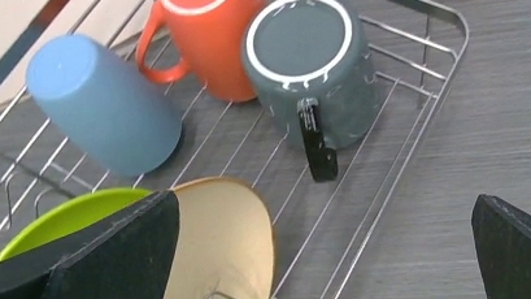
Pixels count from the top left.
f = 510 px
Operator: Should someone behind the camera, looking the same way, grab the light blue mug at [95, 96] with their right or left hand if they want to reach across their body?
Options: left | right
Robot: right
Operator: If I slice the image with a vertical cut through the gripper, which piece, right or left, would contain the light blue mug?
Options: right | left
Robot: left
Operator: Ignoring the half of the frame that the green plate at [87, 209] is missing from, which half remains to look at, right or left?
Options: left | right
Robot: left
